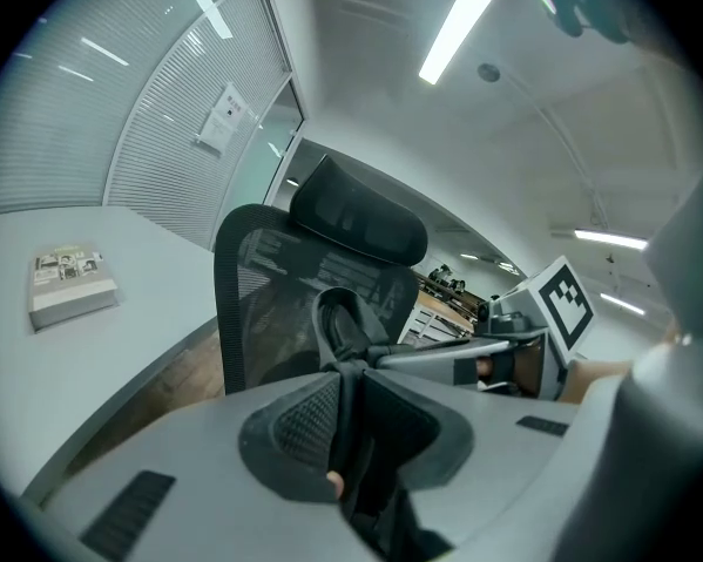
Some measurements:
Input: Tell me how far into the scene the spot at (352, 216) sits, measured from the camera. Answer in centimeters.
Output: Maybe 35.4 cm.
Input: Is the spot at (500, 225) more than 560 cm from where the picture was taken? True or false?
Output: false
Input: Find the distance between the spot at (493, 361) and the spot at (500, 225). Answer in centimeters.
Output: About 364.1 cm apart.
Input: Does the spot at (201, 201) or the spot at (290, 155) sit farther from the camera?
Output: The spot at (290, 155).
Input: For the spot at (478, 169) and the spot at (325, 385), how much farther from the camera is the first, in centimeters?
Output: Around 215.3 cm, I think.
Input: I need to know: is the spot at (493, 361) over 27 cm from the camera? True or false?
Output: false
